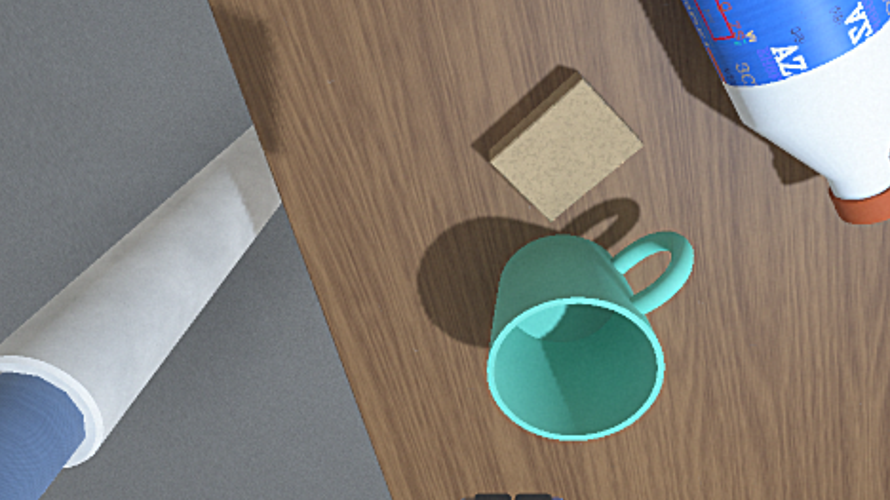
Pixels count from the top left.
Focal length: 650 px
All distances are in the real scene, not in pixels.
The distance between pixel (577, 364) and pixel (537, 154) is 0.125 m.
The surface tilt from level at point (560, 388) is 85 deg.
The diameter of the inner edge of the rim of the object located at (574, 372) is 0.076 m.
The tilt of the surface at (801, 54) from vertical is 71 deg.
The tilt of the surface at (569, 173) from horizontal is 0 deg.
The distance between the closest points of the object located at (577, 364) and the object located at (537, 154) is 0.016 m.
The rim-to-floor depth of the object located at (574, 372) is 0.069 m.
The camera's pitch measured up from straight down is 28 deg.
